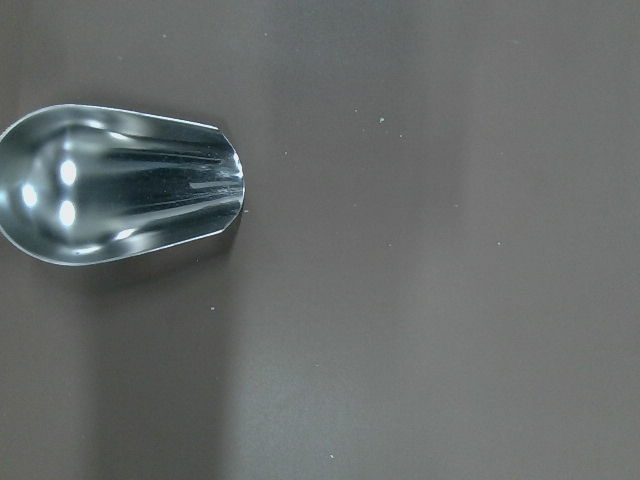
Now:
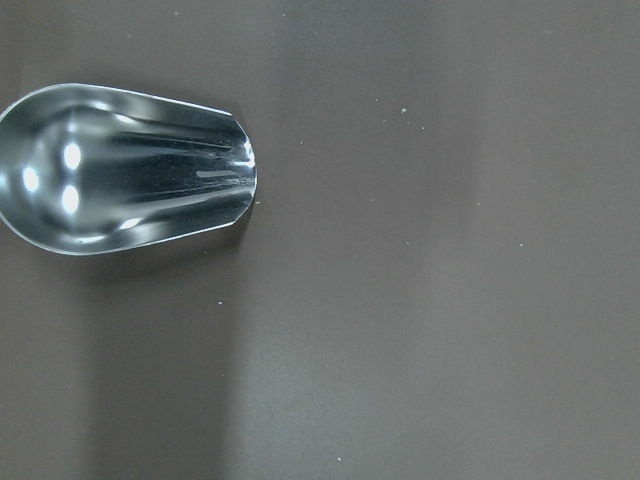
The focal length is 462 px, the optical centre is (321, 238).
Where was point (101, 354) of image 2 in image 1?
[100, 361]
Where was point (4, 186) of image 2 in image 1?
[4, 202]
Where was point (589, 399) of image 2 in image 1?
[571, 391]
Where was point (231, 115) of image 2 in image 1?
[218, 129]
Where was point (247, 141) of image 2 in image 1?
[234, 153]
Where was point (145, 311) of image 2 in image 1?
[141, 318]
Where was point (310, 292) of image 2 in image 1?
[299, 295]
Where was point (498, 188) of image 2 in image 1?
[475, 191]
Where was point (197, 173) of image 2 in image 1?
[188, 185]
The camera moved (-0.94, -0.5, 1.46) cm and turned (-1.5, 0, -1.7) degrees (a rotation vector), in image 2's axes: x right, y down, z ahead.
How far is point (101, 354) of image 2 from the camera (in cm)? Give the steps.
Same point in image 1: (100, 361)
Lens distortion: small
With the camera's turn undone = (100, 361) rotated by (1.5, 0, 1.7) degrees = (98, 342)
Parallax in y = 342 - 354 = -12 px
Pixels from centre = 342 - 238 = 104 px
Depth = (focal length * move down - pixels from centre * move ahead) / parallax = (462 * (-0.5) - 104 * 1.46) / (-12) = (-231 - 151.84) / (-12) = -382.84 / (-12) = 31.9 cm
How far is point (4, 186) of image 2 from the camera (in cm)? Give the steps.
Same point in image 1: (4, 202)
Lens distortion: small
With the camera's turn undone = (4, 202) rotated by (1.5, 0, 1.7) degrees = (5, 180)
Parallax in y = 180 - 186 = -6 px, too small to triangulate
Estimated depth: about 26.1 cm
